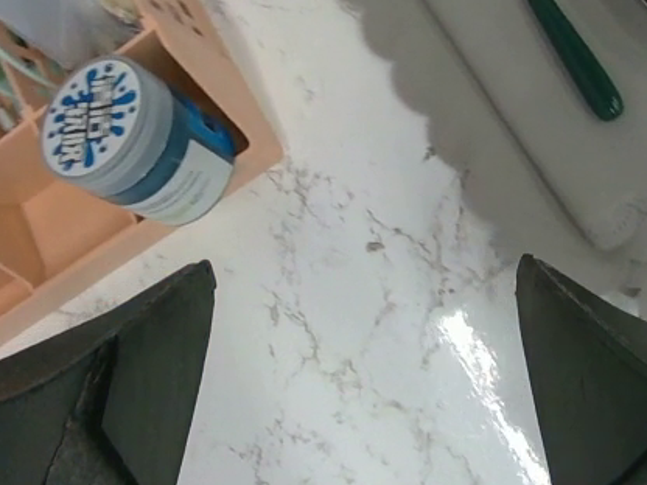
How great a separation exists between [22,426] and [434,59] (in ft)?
0.994

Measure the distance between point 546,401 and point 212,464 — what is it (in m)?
0.298

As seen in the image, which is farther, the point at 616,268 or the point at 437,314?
the point at 437,314

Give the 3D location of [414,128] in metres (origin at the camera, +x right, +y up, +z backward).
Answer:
(0.051, 0.065, -0.339)

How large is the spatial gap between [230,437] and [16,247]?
170mm

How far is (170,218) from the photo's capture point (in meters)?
0.318

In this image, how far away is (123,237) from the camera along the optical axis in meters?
0.352

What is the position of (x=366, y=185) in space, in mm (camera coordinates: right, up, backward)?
(25, 33, -348)

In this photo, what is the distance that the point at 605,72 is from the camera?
0.967ft

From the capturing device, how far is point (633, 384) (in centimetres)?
8.0

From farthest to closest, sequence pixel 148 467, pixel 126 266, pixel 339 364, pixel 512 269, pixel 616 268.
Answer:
pixel 126 266 > pixel 339 364 > pixel 512 269 > pixel 616 268 > pixel 148 467

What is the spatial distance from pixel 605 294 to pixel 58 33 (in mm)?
327

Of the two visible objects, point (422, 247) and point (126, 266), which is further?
point (126, 266)

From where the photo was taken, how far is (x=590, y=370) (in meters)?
0.097

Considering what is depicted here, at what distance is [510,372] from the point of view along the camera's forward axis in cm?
32.3

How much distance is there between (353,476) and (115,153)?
0.218m

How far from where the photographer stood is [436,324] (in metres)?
0.336

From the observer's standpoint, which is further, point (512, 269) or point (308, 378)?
point (308, 378)

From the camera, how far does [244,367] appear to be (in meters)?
0.373

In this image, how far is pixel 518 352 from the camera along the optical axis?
322mm

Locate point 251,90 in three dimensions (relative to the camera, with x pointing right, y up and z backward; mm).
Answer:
(-44, 93, -371)

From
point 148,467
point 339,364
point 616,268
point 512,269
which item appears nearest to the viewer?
point 148,467

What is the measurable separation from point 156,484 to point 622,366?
0.271 feet
